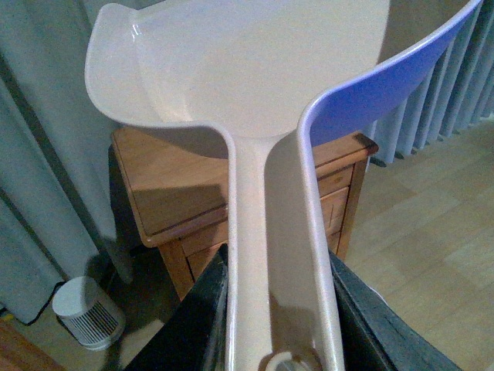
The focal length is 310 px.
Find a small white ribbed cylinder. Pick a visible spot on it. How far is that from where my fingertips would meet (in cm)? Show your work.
Where the fingertips would meet: at (273, 254), depth ~ 10.2 cm
Small white ribbed cylinder: at (89, 311), depth ~ 74.9 cm
Forward = object depth - fingertip depth = 74.9 - 10.2 = 64.7 cm
Right of the fingertips ~ -39.3 cm
Down from the fingertips ~ 27.7 cm
Distance = sqrt(forward**2 + right**2 + down**2) = sqrt(64.7**2 + (-39.3)**2 + 27.7**2) = 80.6 cm
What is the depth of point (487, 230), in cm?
102.6
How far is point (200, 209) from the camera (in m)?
0.514
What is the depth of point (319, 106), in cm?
9.5
